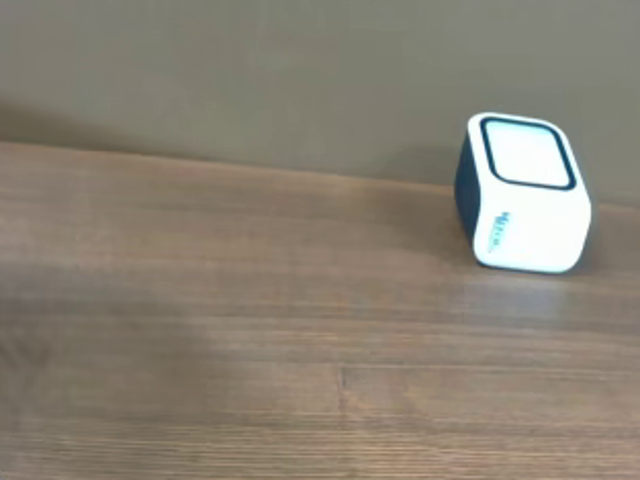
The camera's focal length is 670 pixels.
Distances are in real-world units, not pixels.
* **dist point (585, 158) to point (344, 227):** 28 centimeters.
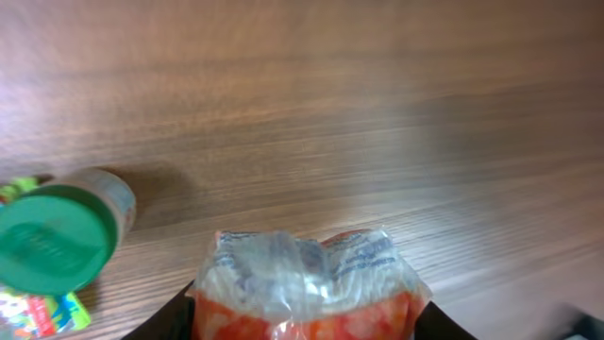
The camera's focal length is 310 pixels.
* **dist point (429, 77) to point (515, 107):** 13 centimeters.
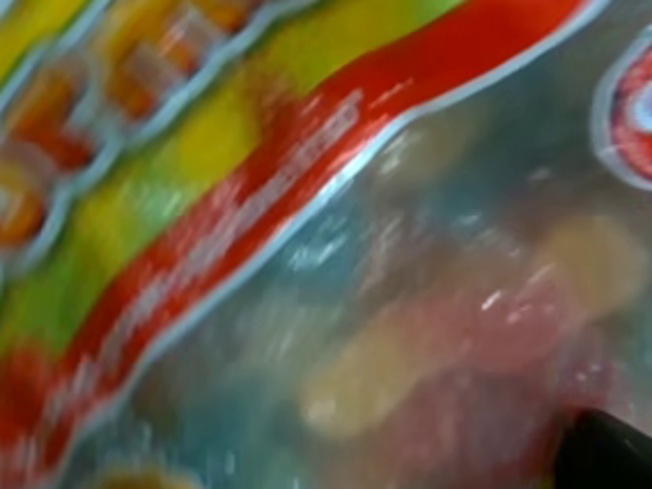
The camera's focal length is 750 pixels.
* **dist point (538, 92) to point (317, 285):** 3 centimeters.
